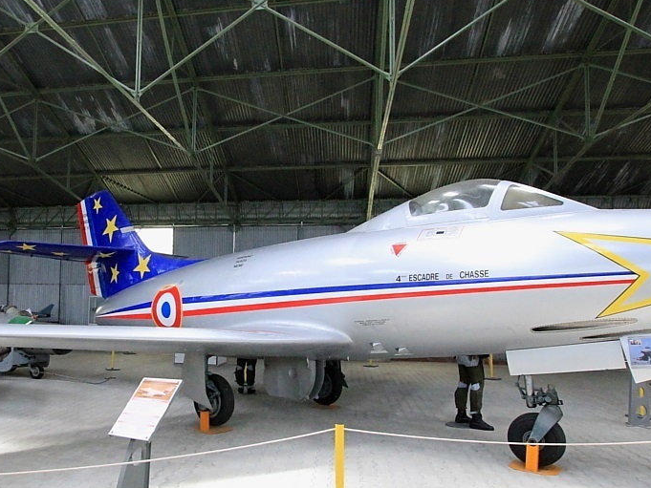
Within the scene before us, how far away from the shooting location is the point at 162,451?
19.4ft

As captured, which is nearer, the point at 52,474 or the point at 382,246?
the point at 52,474

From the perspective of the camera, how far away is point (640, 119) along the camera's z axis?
56.2ft

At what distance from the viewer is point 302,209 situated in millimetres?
21134

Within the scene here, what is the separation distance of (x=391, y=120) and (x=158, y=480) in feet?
44.3

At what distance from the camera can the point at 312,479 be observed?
5196 millimetres

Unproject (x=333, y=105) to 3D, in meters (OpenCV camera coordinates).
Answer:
(0.06, -4.09, 16.08)

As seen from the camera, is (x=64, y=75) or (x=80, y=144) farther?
(x=80, y=144)

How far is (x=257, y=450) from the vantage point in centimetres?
614

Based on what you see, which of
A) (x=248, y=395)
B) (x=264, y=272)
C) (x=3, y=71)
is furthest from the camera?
(x=3, y=71)

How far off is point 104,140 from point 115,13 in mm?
5938

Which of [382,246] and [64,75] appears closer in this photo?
[382,246]

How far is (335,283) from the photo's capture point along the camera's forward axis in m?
6.69

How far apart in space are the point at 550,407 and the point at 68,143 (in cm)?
1564

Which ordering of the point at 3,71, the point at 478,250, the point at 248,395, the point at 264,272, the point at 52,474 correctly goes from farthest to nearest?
the point at 3,71
the point at 248,395
the point at 264,272
the point at 478,250
the point at 52,474

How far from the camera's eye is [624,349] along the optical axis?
5511mm

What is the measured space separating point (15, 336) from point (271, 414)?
15.1ft

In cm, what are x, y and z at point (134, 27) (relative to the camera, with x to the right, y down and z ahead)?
(-485, -545, 1265)

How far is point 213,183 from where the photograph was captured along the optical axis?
62.1 ft

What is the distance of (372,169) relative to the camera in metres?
15.7

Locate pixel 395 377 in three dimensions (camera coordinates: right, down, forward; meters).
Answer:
(1.56, 3.30, 13.32)

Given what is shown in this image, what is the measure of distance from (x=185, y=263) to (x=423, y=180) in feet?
37.9

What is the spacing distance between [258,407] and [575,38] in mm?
11691
